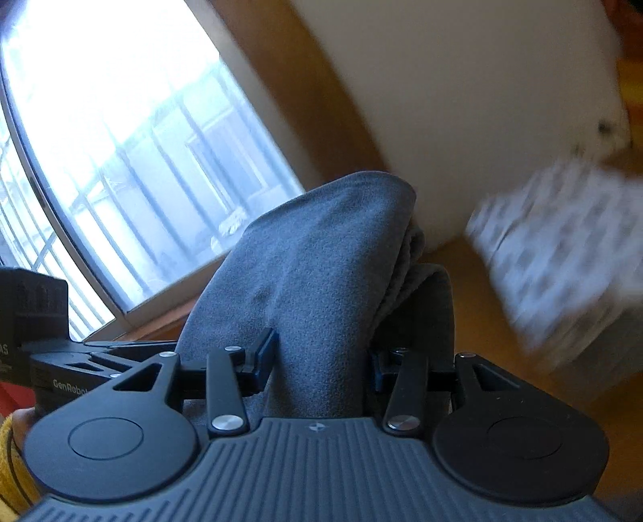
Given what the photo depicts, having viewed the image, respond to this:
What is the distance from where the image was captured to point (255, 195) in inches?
21.73

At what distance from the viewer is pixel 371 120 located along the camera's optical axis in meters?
0.370

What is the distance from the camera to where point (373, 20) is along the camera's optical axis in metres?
0.304

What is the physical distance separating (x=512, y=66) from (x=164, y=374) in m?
0.527

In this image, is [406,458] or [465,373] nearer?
[406,458]

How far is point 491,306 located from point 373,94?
31.1 centimetres

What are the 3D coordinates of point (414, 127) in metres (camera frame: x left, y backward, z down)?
(-0.140, -0.368, -0.189)

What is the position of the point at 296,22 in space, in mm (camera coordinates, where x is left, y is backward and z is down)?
(25, -311, -333)

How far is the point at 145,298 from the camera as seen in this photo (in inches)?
27.09

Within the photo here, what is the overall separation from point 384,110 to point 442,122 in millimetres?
86

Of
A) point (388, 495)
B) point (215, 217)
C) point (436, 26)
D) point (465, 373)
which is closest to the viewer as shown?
point (388, 495)

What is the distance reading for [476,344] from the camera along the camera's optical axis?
265 millimetres

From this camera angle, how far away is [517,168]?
0.374 meters

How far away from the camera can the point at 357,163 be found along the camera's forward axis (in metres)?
0.402

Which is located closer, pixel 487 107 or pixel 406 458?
pixel 406 458

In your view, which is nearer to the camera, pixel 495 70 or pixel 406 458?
pixel 406 458

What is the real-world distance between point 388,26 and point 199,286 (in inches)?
24.56

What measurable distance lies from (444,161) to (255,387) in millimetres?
406

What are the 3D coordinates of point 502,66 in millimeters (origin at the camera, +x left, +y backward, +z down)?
(-283, -305, -296)

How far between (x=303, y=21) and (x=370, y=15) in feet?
0.309

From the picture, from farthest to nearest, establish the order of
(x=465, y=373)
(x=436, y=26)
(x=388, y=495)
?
(x=436, y=26), (x=465, y=373), (x=388, y=495)

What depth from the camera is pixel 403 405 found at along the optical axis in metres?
0.059

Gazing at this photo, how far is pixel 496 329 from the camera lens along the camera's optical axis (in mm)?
264
